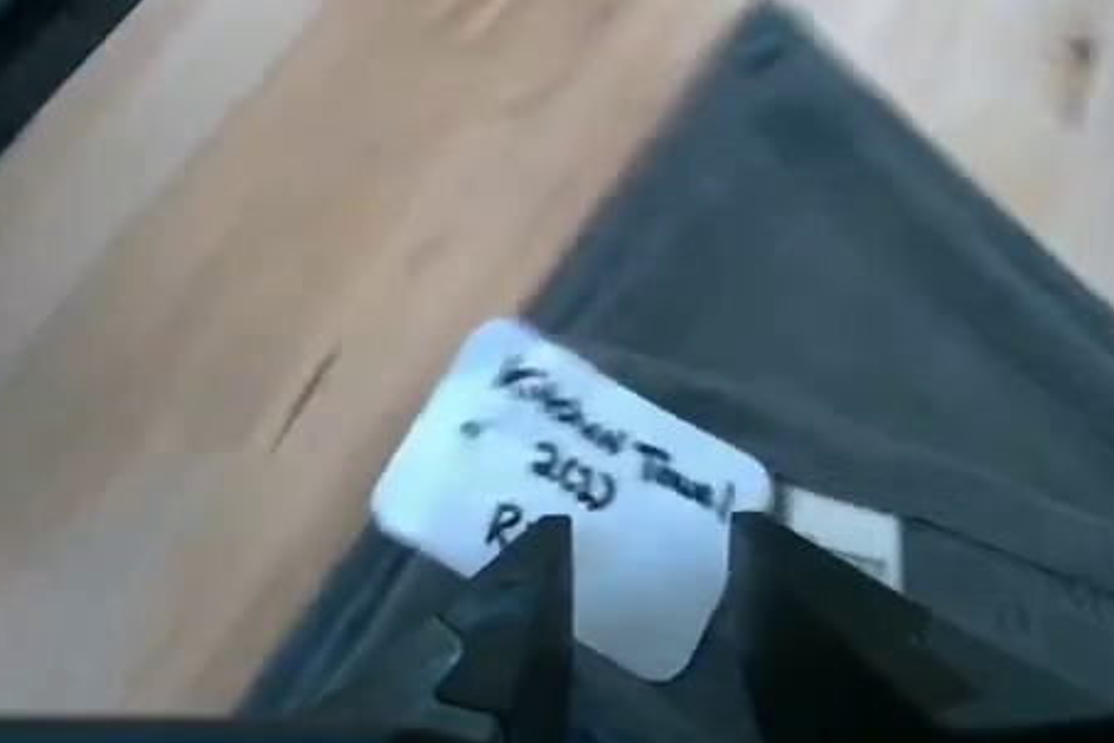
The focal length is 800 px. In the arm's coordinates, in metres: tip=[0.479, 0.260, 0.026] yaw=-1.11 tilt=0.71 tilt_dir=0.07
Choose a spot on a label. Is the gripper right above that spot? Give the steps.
Label: pixel (628, 559)
Going straight down, the gripper lands at: (587, 580)
Offset right in the picture ≈ 0.007 m
Offset up in the picture ≈ 0.003 m
Picture right, in the arm's axes = (cos(yaw), sin(yaw)) = (cos(-1.11), sin(-1.11)) = (0.445, -0.896)
Picture up, in the arm's axes = (-sin(yaw), cos(yaw)) = (0.896, 0.445)
Move = offset right · picture right + offset up · picture up = 0.007 · (0.445, -0.896) + 0.003 · (0.896, 0.445) = (0.006, -0.005) m
Target = tip + move = (0.479, 0.260) + (0.006, -0.005) = (0.485, 0.255) m
Distance to move = √(0.006² + (-0.005)²) = 0.008 m
Lined up (within 0.02 m)? 0.008 < 0.02, so yes
